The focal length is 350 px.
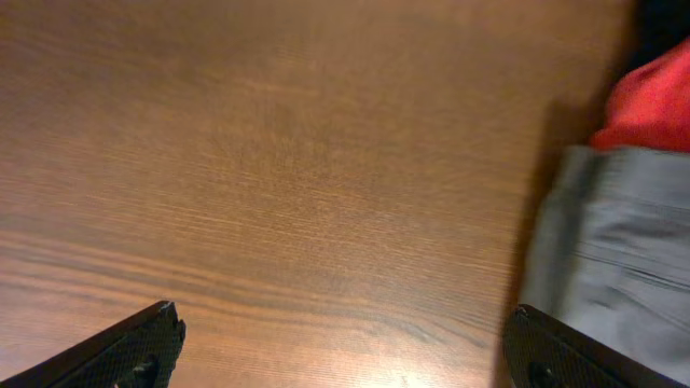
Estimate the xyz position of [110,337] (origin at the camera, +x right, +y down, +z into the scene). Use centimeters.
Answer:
(-4.7, 2.9, 7.0)

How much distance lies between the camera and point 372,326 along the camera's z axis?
283 mm

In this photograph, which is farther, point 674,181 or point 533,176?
point 533,176

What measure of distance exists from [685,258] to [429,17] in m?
0.277

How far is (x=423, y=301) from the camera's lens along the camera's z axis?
292mm

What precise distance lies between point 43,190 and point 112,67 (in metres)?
0.107

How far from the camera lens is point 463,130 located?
1.027ft

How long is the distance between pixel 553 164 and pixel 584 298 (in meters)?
0.124

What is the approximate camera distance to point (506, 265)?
30.6 cm

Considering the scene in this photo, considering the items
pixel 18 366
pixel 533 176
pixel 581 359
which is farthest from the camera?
pixel 533 176

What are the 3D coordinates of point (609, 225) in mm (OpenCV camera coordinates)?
(204, 25, 264)

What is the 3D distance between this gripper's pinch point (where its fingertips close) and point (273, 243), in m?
0.192

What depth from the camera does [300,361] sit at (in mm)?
272

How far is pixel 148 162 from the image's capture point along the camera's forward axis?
271 mm

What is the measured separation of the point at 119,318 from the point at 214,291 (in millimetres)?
70

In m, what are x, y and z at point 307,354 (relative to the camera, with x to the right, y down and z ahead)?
(-0.027, 0.127, 0.274)

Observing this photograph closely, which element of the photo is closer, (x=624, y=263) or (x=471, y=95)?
(x=624, y=263)

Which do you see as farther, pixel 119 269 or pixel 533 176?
pixel 533 176

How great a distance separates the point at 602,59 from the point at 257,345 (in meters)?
0.416

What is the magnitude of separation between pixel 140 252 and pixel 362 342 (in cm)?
18.6

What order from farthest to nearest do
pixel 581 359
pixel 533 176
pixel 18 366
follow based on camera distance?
pixel 533 176, pixel 18 366, pixel 581 359

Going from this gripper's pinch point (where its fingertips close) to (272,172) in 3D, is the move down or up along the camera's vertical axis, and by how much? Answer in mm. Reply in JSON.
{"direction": "up", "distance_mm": 51}

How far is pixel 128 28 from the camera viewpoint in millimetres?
279

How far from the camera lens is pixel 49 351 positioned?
0.813 feet

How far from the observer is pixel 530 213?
12.38 inches

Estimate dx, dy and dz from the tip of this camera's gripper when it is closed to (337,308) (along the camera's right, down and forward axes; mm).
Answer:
(-3, 58, 186)

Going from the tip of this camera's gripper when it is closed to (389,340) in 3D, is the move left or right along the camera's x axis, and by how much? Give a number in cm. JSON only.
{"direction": "right", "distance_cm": 3.9}
